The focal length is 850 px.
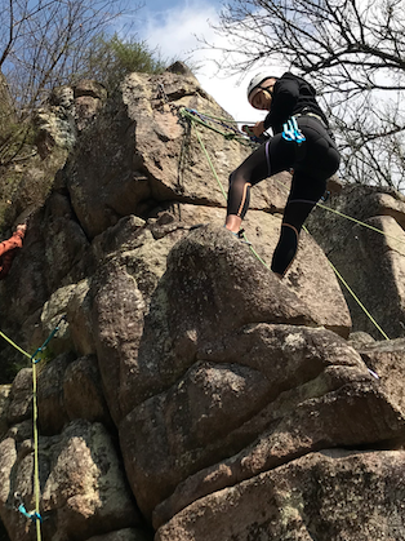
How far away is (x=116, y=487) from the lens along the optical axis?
576cm

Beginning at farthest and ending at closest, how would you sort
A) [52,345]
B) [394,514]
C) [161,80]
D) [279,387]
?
[161,80] > [52,345] > [279,387] > [394,514]

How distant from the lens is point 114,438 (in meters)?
6.14

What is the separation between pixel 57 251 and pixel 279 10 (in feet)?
24.9

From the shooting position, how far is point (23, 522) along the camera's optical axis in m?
5.92

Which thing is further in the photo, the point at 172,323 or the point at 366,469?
the point at 172,323

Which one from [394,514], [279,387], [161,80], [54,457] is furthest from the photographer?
[161,80]

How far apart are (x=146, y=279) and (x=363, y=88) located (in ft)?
28.6

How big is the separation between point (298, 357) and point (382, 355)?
77cm

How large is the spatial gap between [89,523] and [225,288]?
1.82m

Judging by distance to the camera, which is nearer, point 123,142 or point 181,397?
point 181,397

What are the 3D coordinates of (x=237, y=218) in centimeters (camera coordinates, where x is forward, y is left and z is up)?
(682, -27, 41)

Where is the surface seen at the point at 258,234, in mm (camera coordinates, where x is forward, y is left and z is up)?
(8176, -523, 342)

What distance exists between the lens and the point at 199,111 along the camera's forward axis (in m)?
8.92

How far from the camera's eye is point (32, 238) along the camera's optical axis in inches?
378

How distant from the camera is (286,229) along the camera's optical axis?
700cm

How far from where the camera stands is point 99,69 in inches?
611

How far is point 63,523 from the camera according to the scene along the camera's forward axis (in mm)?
5716

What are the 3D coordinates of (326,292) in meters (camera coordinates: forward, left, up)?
(7.69, -1.09, -0.19)

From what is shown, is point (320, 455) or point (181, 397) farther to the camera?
point (181, 397)

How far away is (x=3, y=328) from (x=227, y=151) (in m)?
3.09

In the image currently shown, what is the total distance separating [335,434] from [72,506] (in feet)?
6.33

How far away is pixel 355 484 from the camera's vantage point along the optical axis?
4.51 m
